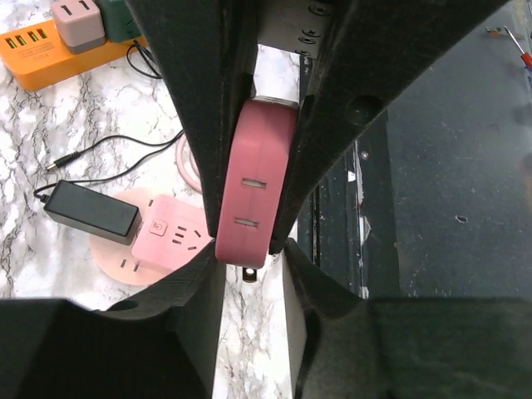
(1) For the black adapter @ (76, 207), what's the left/right correction for the gripper? A rough figure will do. Tell me briefly.
Solution: Around 16 cm left.
(2) What's the forward offset of the black adapter @ (76, 207) from the fingertips along the tool axis? A rough figure will do. Tell me briefly.
Solution: Around 9 cm forward.
(3) Horizontally speaking, is the orange power strip right of the tool tip? True or false?
Solution: false
